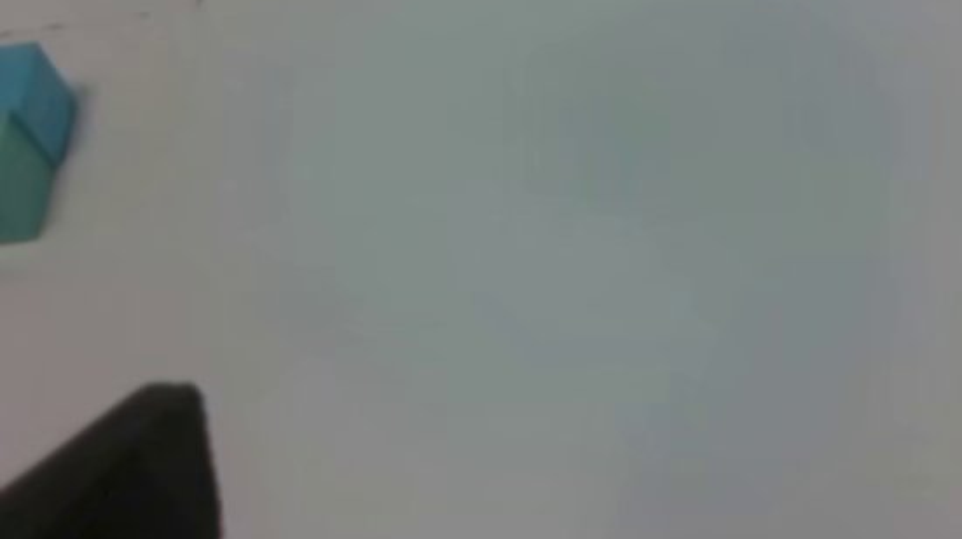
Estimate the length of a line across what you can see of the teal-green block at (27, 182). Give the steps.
True size ≈ 4.4 cm
Opposite edges: (27, 136), (27, 239)
Apparent size = 239 − 136 = 103 px
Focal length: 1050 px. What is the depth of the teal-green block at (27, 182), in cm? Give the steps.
Distance = focal length × true size / apparent size = 1050 × 4.4 / 103 = 44.9 cm
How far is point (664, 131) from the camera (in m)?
0.46
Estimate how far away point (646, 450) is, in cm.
37.1
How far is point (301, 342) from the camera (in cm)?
41.1
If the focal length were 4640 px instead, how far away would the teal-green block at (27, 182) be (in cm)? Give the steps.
Distance = focal length × true size / apparent size = 4640 × 4.4 / 103 = 198.2 cm
